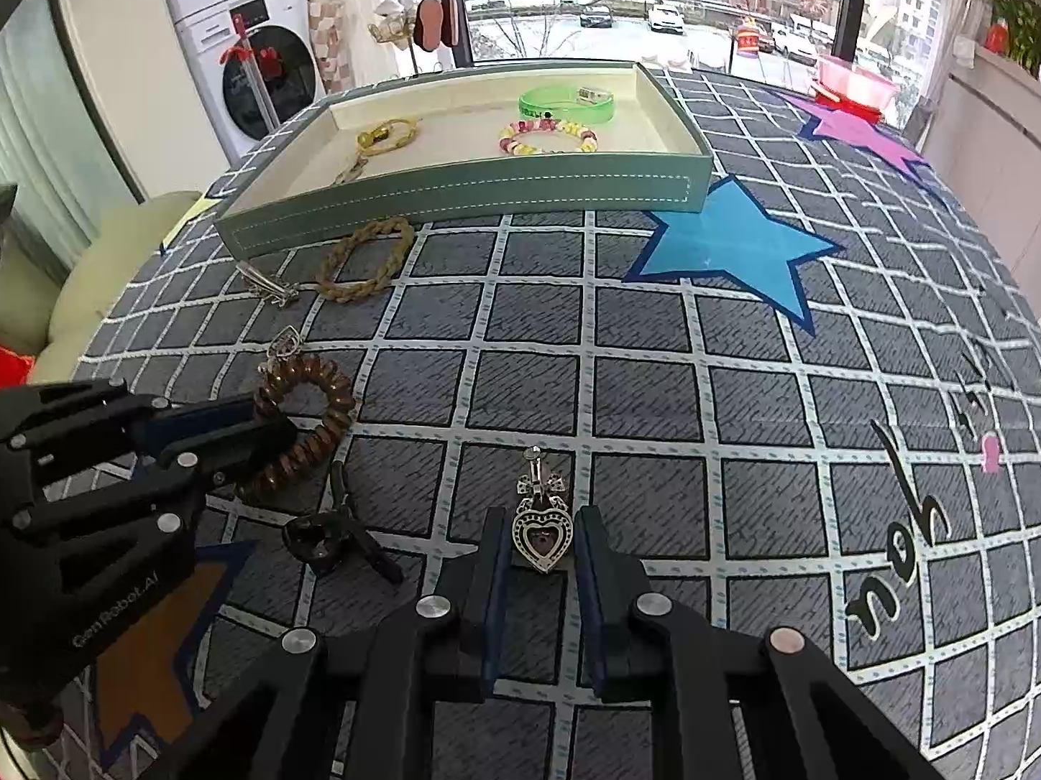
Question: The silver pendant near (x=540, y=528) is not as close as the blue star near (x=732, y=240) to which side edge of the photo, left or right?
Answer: Right.

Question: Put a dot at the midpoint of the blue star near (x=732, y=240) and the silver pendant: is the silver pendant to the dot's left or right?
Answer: Left.

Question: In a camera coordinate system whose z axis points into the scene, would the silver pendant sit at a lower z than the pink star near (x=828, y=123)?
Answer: Yes.

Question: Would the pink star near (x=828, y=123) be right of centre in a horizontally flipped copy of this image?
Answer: No.

